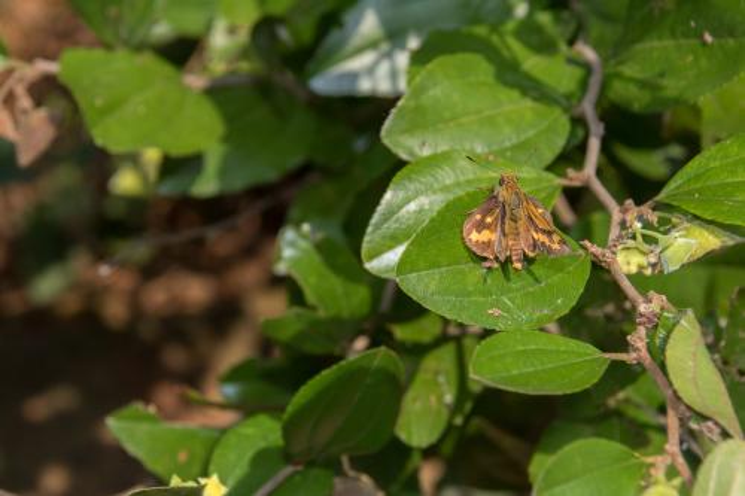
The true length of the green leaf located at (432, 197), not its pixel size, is 4.4 cm.
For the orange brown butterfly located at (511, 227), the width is 2.4 cm.
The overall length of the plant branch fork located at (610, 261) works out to 10.4 cm.
